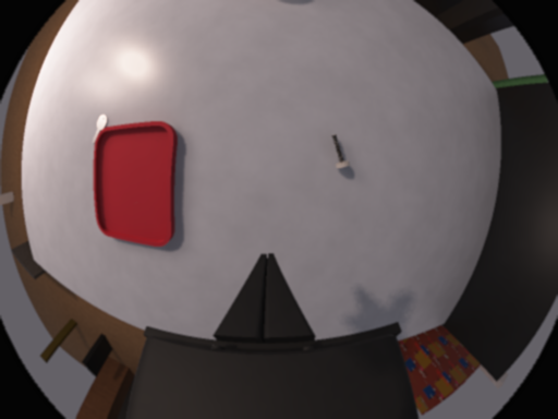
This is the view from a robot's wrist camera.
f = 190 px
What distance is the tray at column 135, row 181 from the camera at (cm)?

21.9cm

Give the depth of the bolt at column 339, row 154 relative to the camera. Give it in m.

0.234m

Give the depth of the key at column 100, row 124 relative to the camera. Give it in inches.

7.3in

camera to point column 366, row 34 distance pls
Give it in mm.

199mm

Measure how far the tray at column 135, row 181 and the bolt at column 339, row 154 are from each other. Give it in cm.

29.9cm

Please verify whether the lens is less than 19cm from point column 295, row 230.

nope

